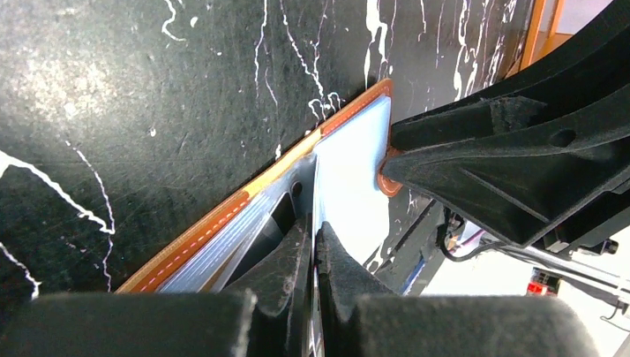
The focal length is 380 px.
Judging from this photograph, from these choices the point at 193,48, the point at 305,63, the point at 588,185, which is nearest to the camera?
the point at 193,48

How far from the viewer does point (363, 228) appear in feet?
0.72

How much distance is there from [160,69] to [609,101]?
158mm

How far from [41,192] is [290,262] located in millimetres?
58

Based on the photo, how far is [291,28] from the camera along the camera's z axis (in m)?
0.13

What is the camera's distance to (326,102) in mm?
156

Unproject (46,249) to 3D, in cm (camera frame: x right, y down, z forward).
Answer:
(-5.8, 1.5, 8.2)

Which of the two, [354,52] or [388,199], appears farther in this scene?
[388,199]

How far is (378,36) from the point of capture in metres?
0.17

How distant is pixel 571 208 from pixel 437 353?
16.8 centimetres

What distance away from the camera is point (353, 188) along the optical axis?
0.632 ft

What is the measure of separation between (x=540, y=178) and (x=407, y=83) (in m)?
0.09

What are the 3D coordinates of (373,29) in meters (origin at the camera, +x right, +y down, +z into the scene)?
(0.026, -0.066, 0.171)

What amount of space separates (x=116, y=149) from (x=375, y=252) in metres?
0.20

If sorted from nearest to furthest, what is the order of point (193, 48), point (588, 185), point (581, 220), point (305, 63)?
point (193, 48), point (305, 63), point (588, 185), point (581, 220)

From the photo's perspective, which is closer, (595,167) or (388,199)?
(595,167)

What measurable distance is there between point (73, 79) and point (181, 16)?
30mm

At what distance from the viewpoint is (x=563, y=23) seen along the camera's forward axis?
54.6cm

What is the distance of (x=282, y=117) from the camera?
136 millimetres

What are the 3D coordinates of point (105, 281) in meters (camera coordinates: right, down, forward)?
(-0.053, 0.026, 0.096)

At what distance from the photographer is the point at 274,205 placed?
141mm

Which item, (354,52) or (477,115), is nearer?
(354,52)

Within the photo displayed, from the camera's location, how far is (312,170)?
152 mm
